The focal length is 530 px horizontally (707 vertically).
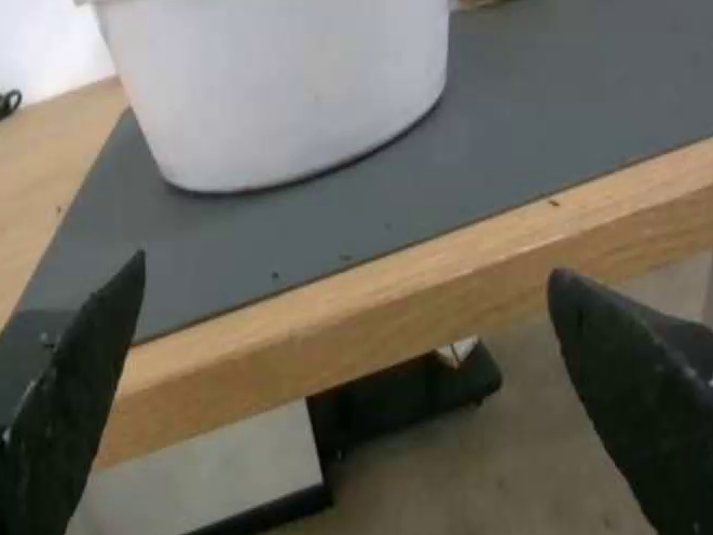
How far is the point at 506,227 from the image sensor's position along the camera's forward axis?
20.8cm

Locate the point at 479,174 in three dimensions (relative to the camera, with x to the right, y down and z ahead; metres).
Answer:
(0.054, -0.031, 0.241)

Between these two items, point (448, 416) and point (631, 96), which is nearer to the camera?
point (631, 96)

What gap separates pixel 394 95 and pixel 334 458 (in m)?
0.999

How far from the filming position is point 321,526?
107.8 centimetres

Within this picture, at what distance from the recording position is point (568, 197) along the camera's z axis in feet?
0.704

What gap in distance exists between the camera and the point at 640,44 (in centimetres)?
31.9

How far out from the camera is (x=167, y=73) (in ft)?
0.810

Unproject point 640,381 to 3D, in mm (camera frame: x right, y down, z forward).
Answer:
(49, 15, 96)

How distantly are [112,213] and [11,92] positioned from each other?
53.6cm

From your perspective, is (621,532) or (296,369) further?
(621,532)

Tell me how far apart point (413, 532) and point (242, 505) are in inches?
14.17

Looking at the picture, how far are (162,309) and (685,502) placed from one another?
0.594 ft

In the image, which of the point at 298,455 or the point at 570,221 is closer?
the point at 570,221

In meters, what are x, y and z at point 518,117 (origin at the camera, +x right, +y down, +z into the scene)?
(0.082, -0.058, 0.278)

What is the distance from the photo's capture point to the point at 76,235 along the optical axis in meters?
0.287

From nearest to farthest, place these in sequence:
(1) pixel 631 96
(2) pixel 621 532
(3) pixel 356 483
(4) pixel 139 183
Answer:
(1) pixel 631 96
(4) pixel 139 183
(2) pixel 621 532
(3) pixel 356 483

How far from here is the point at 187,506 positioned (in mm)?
1065

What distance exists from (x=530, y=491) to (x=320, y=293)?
0.987 m

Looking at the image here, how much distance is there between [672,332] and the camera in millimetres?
94

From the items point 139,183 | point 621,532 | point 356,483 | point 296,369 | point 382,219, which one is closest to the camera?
point 296,369

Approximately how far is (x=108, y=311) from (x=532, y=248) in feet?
0.483

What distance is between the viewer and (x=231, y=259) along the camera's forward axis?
23.0cm
